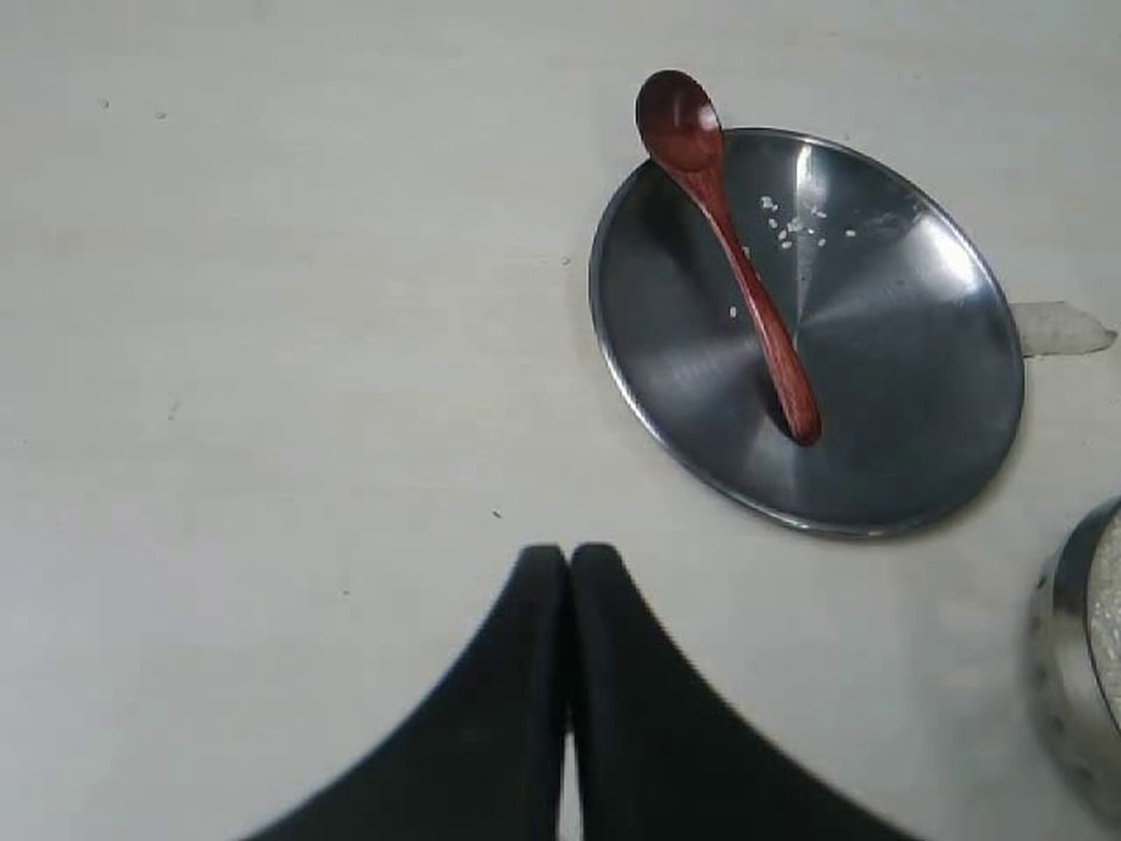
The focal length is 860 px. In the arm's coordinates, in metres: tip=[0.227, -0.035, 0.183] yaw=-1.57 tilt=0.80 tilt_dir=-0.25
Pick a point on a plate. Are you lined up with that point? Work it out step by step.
Plate: pixel (911, 388)
Spot straight below the gripper: (417, 694)
Error right in the picture: about 0.205 m
Error up in the picture: about 0.131 m
Picture right, in the arm's axes = (cos(yaw), sin(yaw)) = (cos(-1.57), sin(-1.57)) = (0.001, -1.000)
Picture up, in the arm's axes = (-sin(yaw), cos(yaw)) = (1.000, 0.001)
Move = error right * picture right + error up * picture up = 0.205 * (0.001, -1.000) + 0.131 * (1.000, 0.001) = (0.131, -0.205) m
Goal = tip + move = (0.227, -0.035) + (0.131, -0.205) = (0.358, -0.240) m
Length of the move = sqrt(0.131^2 + (-0.205)^2) = 0.243 m
Lined up (within 0.02 m)? 0.243 >= 0.02, so no
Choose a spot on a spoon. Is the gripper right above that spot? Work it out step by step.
Spoon: pixel (745, 289)
Spot straight below the gripper: (417, 694)
Error right in the picture: about 0.125 m
Error up in the picture: about 0.164 m
Picture right, in the arm's axes = (cos(yaw), sin(yaw)) = (cos(-1.57), sin(-1.57)) = (0.001, -1.000)
Picture up, in the arm's axes = (-sin(yaw), cos(yaw)) = (1.000, 0.001)
Move = error right * picture right + error up * picture up = 0.125 * (0.001, -1.000) + 0.164 * (1.000, 0.001) = (0.164, -0.125) m
Goal = tip + move = (0.227, -0.035) + (0.164, -0.125) = (0.391, -0.160) m
Length of the move = sqrt(0.164^2 + (-0.125)^2) = 0.206 m
Lined up (within 0.02 m)? 0.206 >= 0.02, so no
